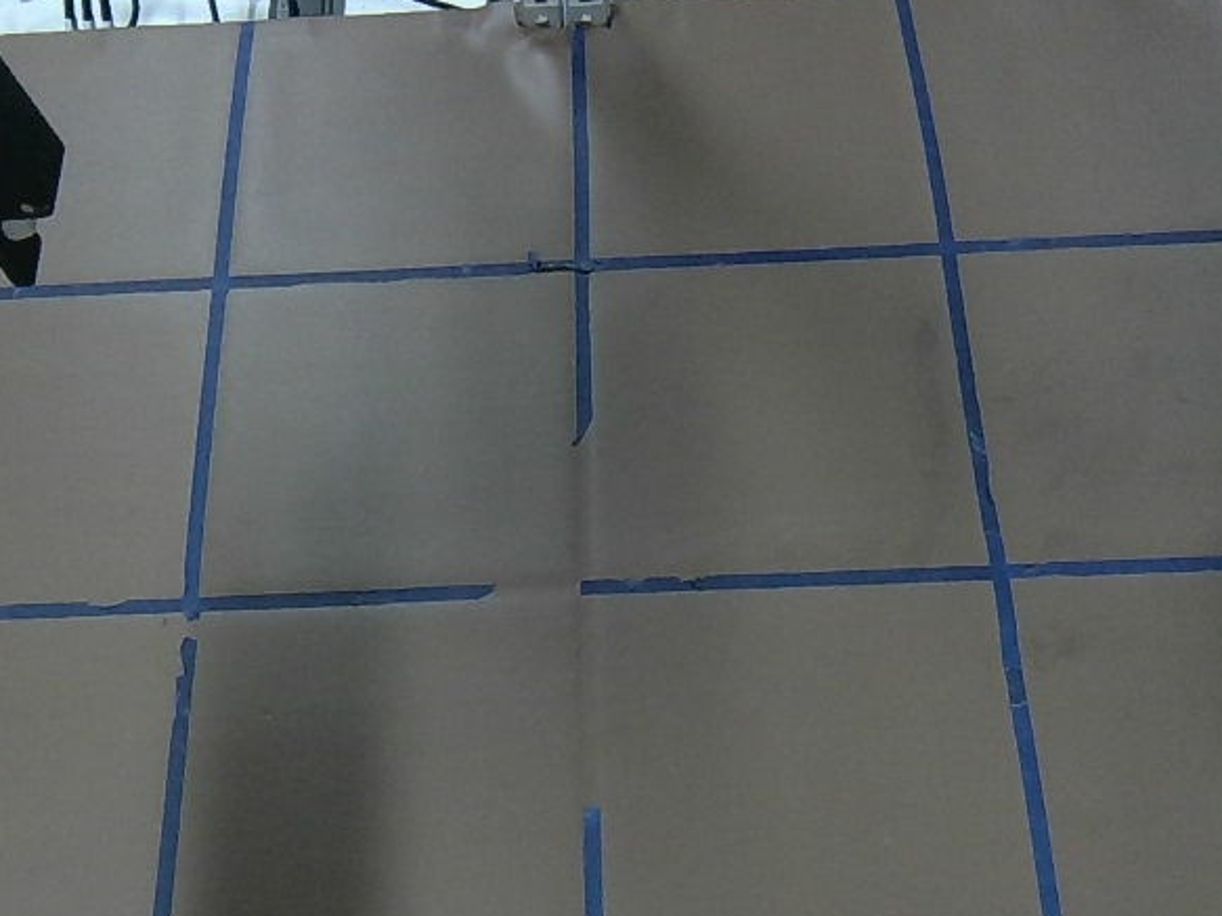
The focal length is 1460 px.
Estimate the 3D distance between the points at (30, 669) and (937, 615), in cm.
54.3
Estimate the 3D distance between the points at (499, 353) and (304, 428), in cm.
13.5
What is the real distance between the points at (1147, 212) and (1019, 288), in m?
0.107
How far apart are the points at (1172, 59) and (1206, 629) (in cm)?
44.0
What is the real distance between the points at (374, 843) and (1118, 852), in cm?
41.1
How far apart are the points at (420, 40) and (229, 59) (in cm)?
14.2
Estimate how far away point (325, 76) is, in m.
1.064
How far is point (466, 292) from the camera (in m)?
0.984
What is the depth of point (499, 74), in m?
1.050
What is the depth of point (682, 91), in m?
1.041
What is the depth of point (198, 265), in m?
0.997
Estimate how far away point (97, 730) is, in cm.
86.7
